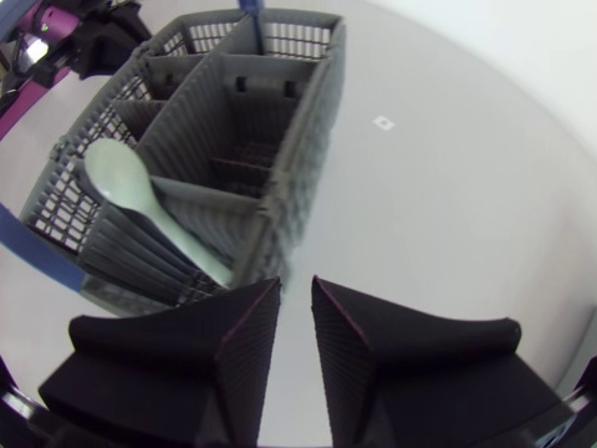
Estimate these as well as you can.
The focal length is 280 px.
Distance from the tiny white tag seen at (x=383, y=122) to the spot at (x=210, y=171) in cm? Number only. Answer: 18.3
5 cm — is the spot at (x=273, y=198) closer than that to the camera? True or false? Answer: False
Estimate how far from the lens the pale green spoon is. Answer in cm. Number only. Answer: 11.6
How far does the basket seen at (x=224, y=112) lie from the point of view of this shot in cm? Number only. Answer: 19.3
